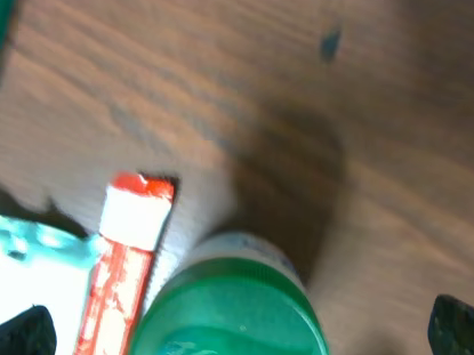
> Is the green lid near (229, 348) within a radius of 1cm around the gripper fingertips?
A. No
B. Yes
A
